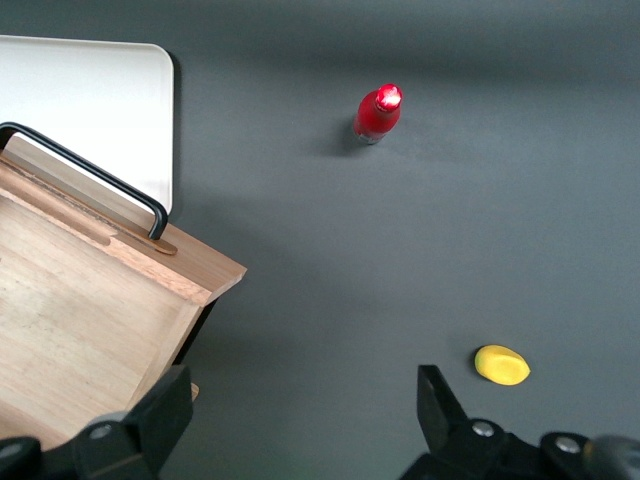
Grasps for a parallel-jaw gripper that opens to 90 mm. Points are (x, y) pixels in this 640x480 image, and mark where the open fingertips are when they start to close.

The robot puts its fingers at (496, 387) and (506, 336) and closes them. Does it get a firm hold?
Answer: Yes

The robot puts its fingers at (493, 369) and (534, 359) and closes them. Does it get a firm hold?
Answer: No

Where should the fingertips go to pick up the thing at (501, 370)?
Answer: [[489, 384], [510, 340]]

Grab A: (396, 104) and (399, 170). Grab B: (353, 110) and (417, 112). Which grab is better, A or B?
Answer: B

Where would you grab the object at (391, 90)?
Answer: [[351, 97], [417, 119]]

